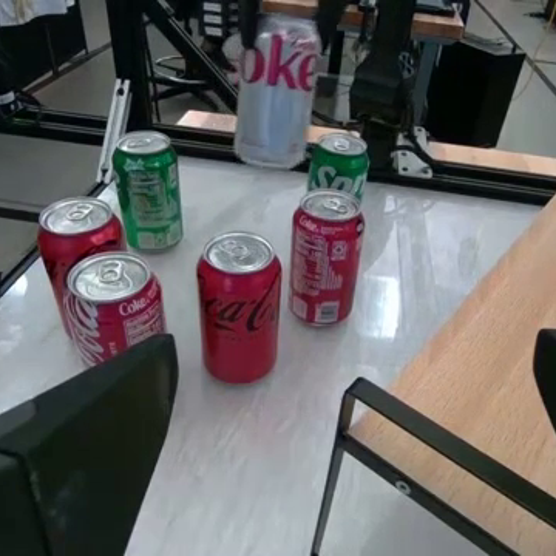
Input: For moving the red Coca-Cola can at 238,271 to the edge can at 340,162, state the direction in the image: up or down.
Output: up
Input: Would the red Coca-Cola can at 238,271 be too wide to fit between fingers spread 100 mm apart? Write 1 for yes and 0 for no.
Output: 0
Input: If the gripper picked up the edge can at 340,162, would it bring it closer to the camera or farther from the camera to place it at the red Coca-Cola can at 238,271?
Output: closer
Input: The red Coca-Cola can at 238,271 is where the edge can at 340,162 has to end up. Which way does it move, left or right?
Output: left
